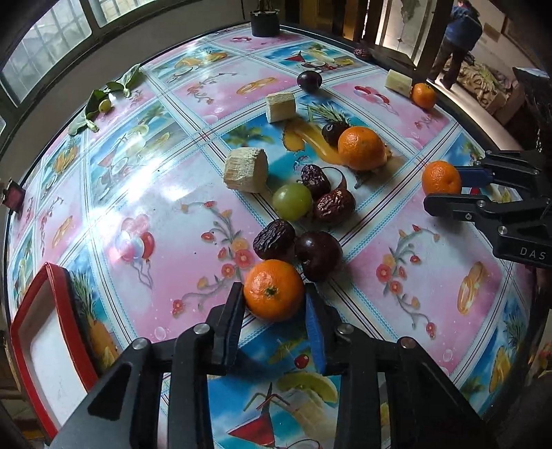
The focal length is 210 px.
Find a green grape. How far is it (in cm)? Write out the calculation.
Position in the image: (292, 201)
Endpoints: (276, 213), (309, 190)
Size in the image = sqrt((309 - 276)^2 + (213 - 190)^2) = 40 px
Physical size: about 2.6 cm
Depth = focal length * physical size / size in the image = 210 * 2.6 / 40 = 13.7 cm
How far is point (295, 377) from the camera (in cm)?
11.0
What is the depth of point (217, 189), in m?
0.16
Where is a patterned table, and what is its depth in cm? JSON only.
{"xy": [145, 193], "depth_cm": 16.1}
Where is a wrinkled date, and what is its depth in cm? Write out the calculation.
Position in the image: (274, 239)
Endpoints: (258, 256), (290, 224)
Size in the image = sqrt((290 - 258)^2 + (256 - 224)^2) = 45 px
Physical size: about 2.8 cm
Depth = focal length * physical size / size in the image = 210 * 2.8 / 45 = 13.1 cm
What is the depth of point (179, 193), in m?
0.16
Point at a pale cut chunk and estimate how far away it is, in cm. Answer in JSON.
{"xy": [246, 169], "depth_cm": 13.1}
